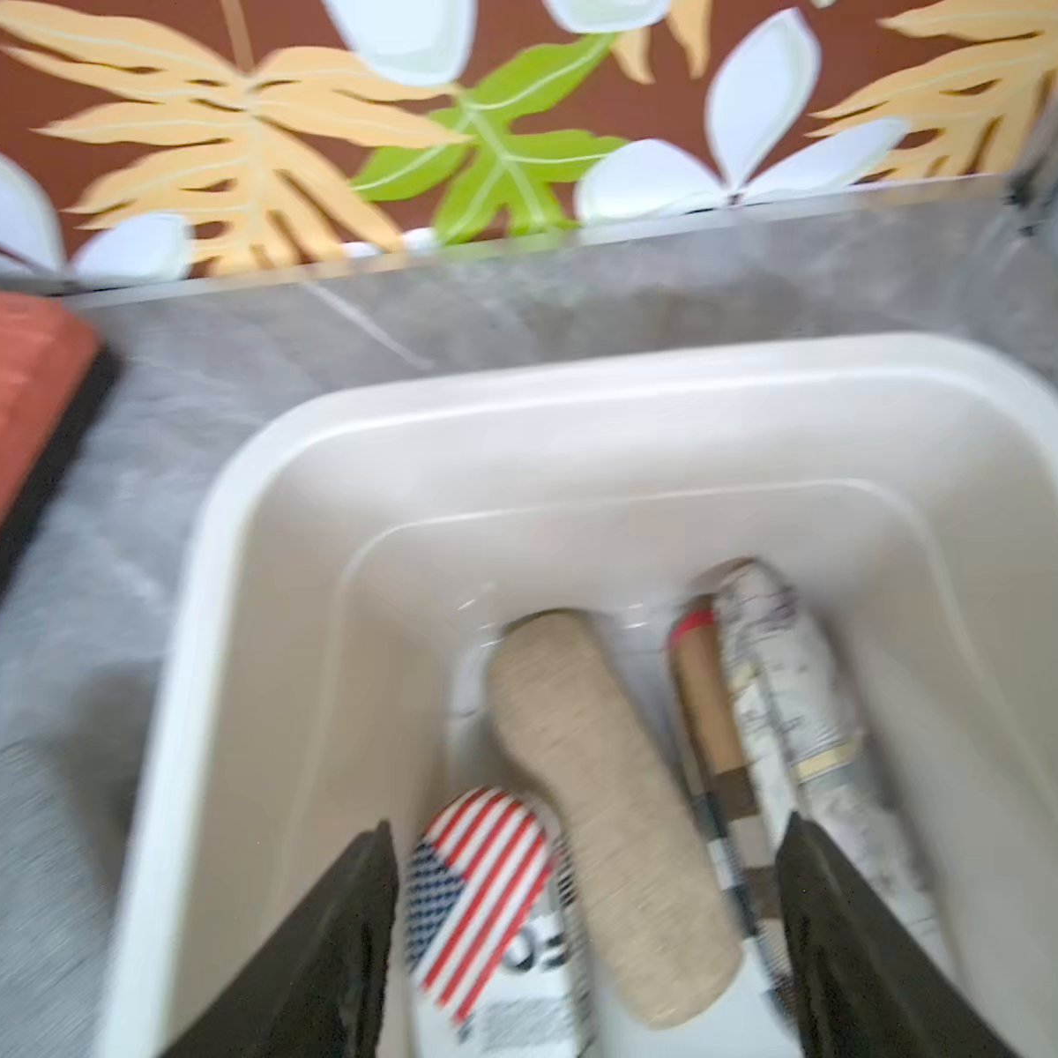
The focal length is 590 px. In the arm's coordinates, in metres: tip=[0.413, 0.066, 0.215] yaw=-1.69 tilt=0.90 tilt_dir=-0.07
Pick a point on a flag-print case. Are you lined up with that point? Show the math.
Flag-print case: pixel (487, 879)
Going straight down, the gripper lands at: (594, 842)
Offset right in the image ≈ -0.040 m
Offset up in the image ≈ -0.012 m
Image right, in the arm's axes = (cos(yaw), sin(yaw)) = (cos(-1.69), sin(-1.69)) = (-0.119, -0.993)
Image up, in the arm's axes = (-sin(yaw), cos(yaw)) = (0.993, -0.119)
Move = offset right · image right + offset up · image up = -0.040 · (-0.119, -0.993) + (-0.012) · (0.993, -0.119) = (-0.007, 0.041) m
Goal = tip + move = (0.413, 0.066) + (-0.007, 0.041) = (0.406, 0.107) m
Length of the move = √((-0.007)² + 0.041²) = 0.042 m
Lined up (within 0.02 m)? 0.042 ≥ 0.02, so no
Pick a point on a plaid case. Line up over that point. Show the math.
Plaid case: pixel (711, 733)
Going straight down, the gripper lands at: (594, 842)
Offset right in the image ≈ 0.049 m
Offset up in the image ≈ 0.038 m
Image right, in the arm's axes = (cos(yaw), sin(yaw)) = (cos(-1.69), sin(-1.69)) = (-0.119, -0.993)
Image up, in the arm's axes = (-sin(yaw), cos(yaw)) = (0.993, -0.119)
Move = offset right · image right + offset up · image up = 0.049 · (-0.119, -0.993) + 0.038 · (0.993, -0.119) = (0.032, -0.053) m
Goal = tip + move = (0.413, 0.066) + (0.032, -0.053) = (0.445, 0.013) m
Length of the move = √(0.032² + (-0.053)²) = 0.062 m
Already lined up (within 0.02 m)? 0.062 ≥ 0.02, so no
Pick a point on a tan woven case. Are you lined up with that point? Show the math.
Tan woven case: pixel (607, 806)
Going straight down, the gripper lands at: (594, 842)
Offset right in the image ≈ 0.006 m
Offset up in the image ≈ 0.013 m
Image right, in the arm's axes = (cos(yaw), sin(yaw)) = (cos(-1.69), sin(-1.69)) = (-0.119, -0.993)
Image up, in the arm's axes = (-sin(yaw), cos(yaw)) = (0.993, -0.119)
Move = offset right · image right + offset up · image up = 0.006 · (-0.119, -0.993) + 0.013 · (0.993, -0.119) = (0.012, -0.008) m
Goal = tip + move = (0.413, 0.066) + (0.012, -0.008) = (0.425, 0.058) m
Length of the move = √(0.012² + (-0.008)²) = 0.014 m
Lined up (within 0.02 m)? 0.014 < 0.02, so yes
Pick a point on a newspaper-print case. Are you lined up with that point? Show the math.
Newspaper-print case: pixel (787, 676)
Going straight down, the gripper lands at: (594, 842)
Offset right in the image ≈ 0.072 m
Offset up in the image ≈ 0.051 m
Image right, in the arm's axes = (cos(yaw), sin(yaw)) = (cos(-1.69), sin(-1.69)) = (-0.119, -0.993)
Image up, in the arm's axes = (-sin(yaw), cos(yaw)) = (0.993, -0.119)
Move = offset right · image right + offset up · image up = 0.072 · (-0.119, -0.993) + 0.051 · (0.993, -0.119) = (0.042, -0.078) m
Goal = tip + move = (0.413, 0.066) + (0.042, -0.078) = (0.455, -0.012) m
Length of the move = √(0.042² + (-0.078)²) = 0.089 m
Lined up (within 0.02 m)? 0.089 ≥ 0.02, so no
